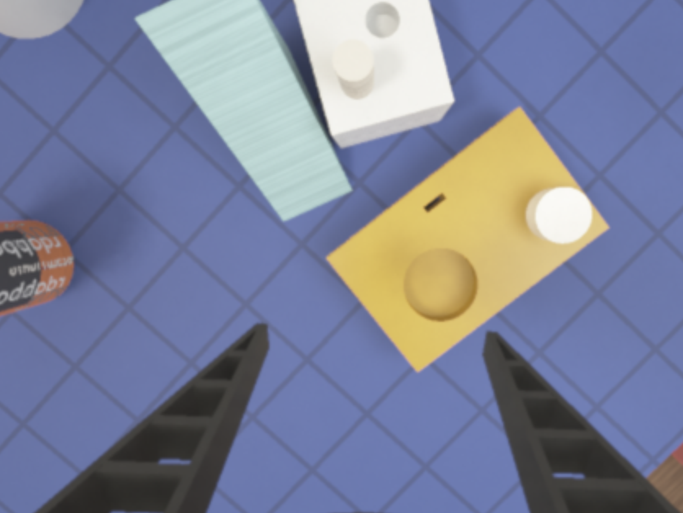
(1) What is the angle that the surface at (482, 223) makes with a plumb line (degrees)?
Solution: 90
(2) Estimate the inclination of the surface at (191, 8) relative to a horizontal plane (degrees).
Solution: 41
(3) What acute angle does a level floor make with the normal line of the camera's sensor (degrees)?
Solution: 80
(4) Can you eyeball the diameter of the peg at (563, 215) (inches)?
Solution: 1
